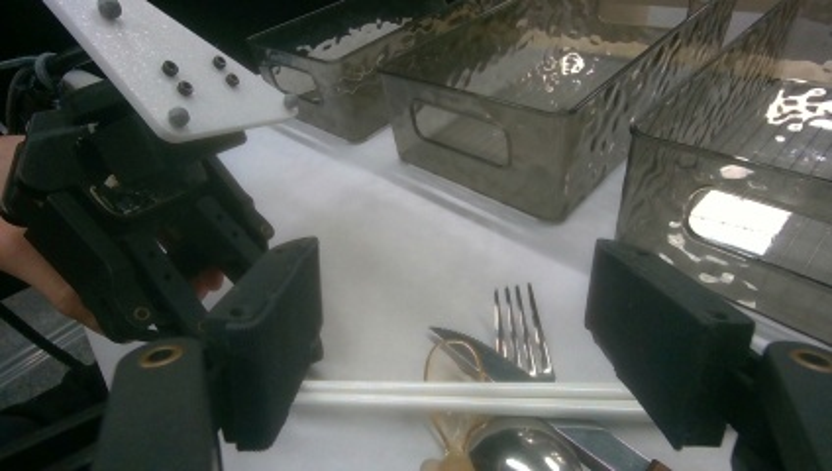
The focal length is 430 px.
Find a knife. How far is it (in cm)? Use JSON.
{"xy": [601, 452], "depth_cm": 16.2}
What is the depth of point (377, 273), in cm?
26.1
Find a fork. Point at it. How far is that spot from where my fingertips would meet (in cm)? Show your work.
Where the fingertips would meet: pixel (449, 260), depth ~ 11.2 cm
Fork: pixel (520, 346), depth ~ 20.8 cm
Ahead = object depth - fingertip depth = 20.8 - 11.2 = 9.6 cm
Right of the fingertips ~ 4.3 cm
Down from the fingertips ~ 4.7 cm
Distance = sqrt(ahead**2 + right**2 + down**2) = sqrt(9.6**2 + 4.3**2 + 4.7**2) = 11.5 cm
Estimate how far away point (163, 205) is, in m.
0.171
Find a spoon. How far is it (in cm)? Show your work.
Position in the image: (515, 446)
Edges: (473, 445), (568, 445)
Span in the image = 568 - 473 = 95 px
Real span ~ 3.7 cm
Depth = focal length * real span / span in the image = 430 * 3.7 / 95 = 16.7 cm
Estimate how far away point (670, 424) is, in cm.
7.8
